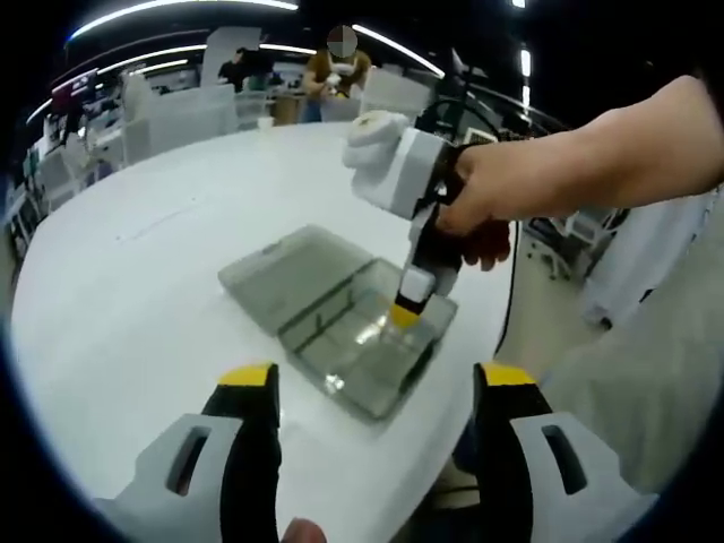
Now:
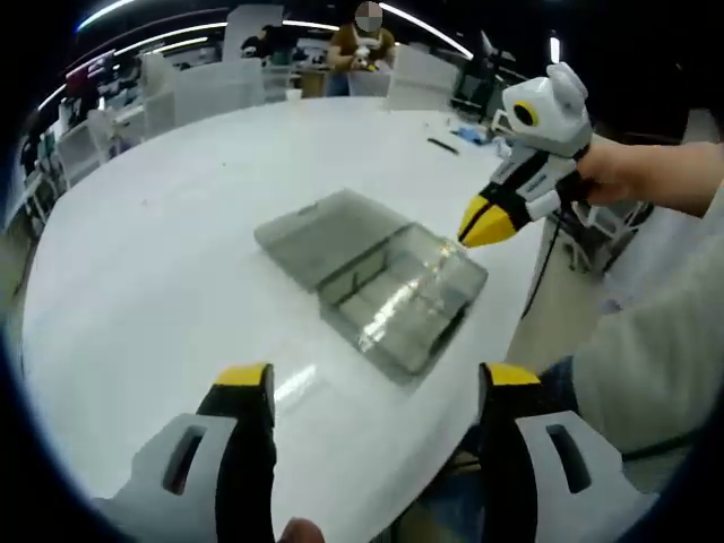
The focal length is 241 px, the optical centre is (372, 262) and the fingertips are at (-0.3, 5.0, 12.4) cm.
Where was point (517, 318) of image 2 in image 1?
[492, 349]
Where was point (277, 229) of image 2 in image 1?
[242, 270]
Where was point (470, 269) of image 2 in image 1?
[438, 303]
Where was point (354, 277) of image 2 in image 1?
[318, 318]
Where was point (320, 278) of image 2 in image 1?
[285, 321]
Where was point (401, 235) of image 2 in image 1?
[365, 272]
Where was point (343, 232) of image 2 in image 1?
[307, 270]
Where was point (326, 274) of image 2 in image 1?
[290, 316]
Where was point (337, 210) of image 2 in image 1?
[301, 248]
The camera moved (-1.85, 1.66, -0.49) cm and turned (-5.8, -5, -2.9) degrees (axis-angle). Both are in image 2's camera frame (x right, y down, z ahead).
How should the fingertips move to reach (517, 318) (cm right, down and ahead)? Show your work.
In image 1: (492, 349)
Lens distortion: too large to triangulate
Depth ≈ 28.4 cm
Right of the camera ≈ 20.1 cm
Down from the camera ≈ 7.7 cm
From the fingertips = (right, down, depth) - fingertips = (20.1, 7.7, 28.4) - (-0.3, 5.0, 12.4) = (20.4, 2.7, 16.0) cm
Is that point where the fingertips would close? no
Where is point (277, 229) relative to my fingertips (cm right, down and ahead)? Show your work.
In image 1: (242, 270)
Lens distortion: too large to triangulate
Depth ≈ 28.1 cm
Right of the camera ≈ -11.8 cm
Down from the camera ≈ -4.2 cm
From the fingertips = (right, down, depth) - fingertips = (-11.8, -4.2, 28.1) - (-0.3, 5.0, 12.4) = (-11.5, -9.2, 15.7) cm
Is that point where the fingertips would close? no
